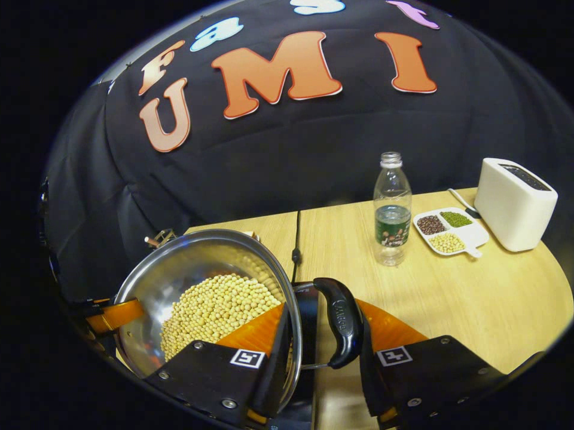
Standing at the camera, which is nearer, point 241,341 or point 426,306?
point 241,341

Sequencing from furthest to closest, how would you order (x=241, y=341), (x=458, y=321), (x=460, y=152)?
(x=460, y=152)
(x=458, y=321)
(x=241, y=341)

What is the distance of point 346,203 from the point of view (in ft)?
1.965

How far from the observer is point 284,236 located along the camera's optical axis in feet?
1.569

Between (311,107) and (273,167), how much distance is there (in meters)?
0.232

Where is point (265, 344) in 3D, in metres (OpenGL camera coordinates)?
(-0.015, -0.077, -0.079)

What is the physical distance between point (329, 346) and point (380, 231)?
0.697 ft

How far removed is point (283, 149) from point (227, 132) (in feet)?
0.630

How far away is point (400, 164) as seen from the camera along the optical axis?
21.9 centimetres

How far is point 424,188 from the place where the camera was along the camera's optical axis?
0.515 meters

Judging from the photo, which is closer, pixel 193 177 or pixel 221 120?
pixel 221 120

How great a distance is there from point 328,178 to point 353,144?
0.464ft

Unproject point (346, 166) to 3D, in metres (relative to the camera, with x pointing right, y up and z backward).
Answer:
(0.173, 0.166, -0.534)

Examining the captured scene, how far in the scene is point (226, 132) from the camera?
0.527 metres

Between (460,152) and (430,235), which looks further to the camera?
(460,152)

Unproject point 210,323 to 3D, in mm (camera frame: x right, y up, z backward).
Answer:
(-90, -132, -166)

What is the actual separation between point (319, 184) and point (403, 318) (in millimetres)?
474

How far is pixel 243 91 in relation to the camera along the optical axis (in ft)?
1.454

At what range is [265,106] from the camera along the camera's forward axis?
0.466 m

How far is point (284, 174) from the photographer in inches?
22.66

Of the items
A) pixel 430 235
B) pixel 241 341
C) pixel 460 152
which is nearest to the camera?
pixel 241 341

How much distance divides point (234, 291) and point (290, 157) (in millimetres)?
459

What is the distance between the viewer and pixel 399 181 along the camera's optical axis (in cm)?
22.0
